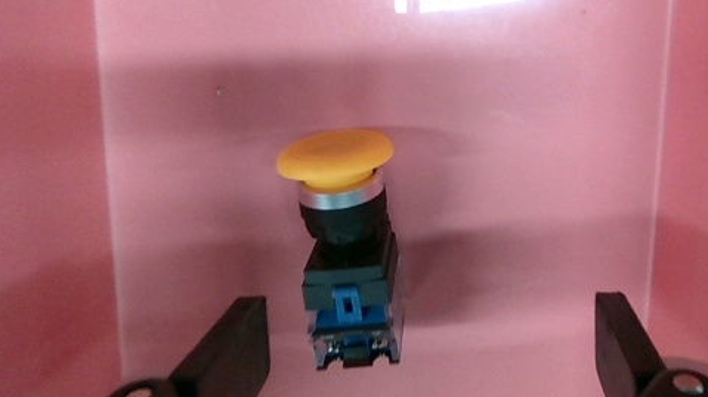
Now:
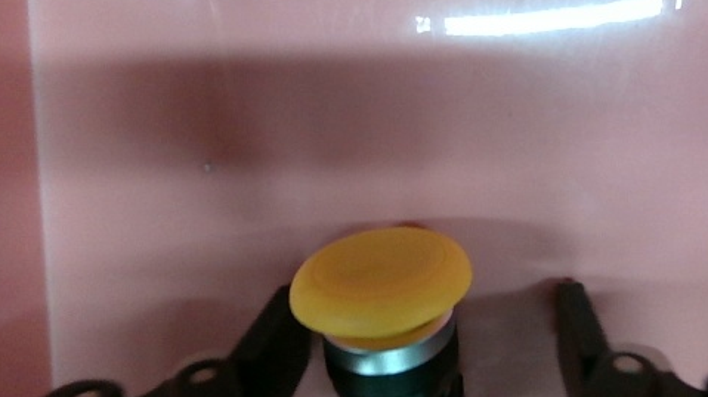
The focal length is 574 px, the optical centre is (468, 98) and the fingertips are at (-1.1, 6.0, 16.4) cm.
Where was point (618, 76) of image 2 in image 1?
[501, 28]
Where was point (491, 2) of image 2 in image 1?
out of view
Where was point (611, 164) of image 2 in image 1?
[498, 89]
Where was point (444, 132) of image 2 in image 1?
[382, 68]
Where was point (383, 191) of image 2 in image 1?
[341, 108]
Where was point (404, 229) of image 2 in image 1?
[356, 132]
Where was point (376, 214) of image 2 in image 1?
[338, 123]
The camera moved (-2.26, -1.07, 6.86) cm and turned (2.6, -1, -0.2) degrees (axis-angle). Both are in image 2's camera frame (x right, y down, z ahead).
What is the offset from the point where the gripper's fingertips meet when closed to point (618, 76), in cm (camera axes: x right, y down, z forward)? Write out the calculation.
Same point in image 1: (501, 28)
Lens distortion: small
Without the rotation = (501, 28) rotated by (-2.6, 1, 0.2) degrees = (511, 54)
Disparity in x = 511 - 618 = -107 px
Pixels from centre = 511 - 468 = 43 px
Depth = (focal length * move right - pixels from centre * move ahead) / disparity = (574 * (-2.26) - 43 * 6.86) / (-107) = (-1297.24 - 294.98) / (-107) = -1592.22 / (-107) = 14.9 cm
Right of the camera = (x - centre x) * depth / focal length = (618 - 468) * 14.9 / 574 = 3.9 cm
Down from the camera = (y - centre y) * depth / focal length = (76 - 98) * 14.9 / 574 = -0.6 cm
Offset = (right, down, depth) - fingertips = (3.9, -0.6, 14.9) - (-1.1, 6.0, 16.4) = (5.0, -6.6, -1.5) cm
Is that point where the fingertips would close? no
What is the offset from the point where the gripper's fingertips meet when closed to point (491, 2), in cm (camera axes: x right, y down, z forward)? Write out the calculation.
Same point in image 1: out of view, so can't triangulate
Depth by eye ≈ 14.6 cm
Right of the camera = (x - centre x) * depth / focal length = (491 - 468) * 14.6 / 574 = 0.6 cm
Down from the camera = (y - centre y) * depth / focal length = (2 - 98) * 14.6 / 574 = -2.4 cm
Offset = (right, down, depth) - fingertips = (0.6, -2.4, 14.6) - (-1.1, 6.0, 16.4) = (1.7, -8.4, -1.8) cm
Is that point where the fingertips would close? no
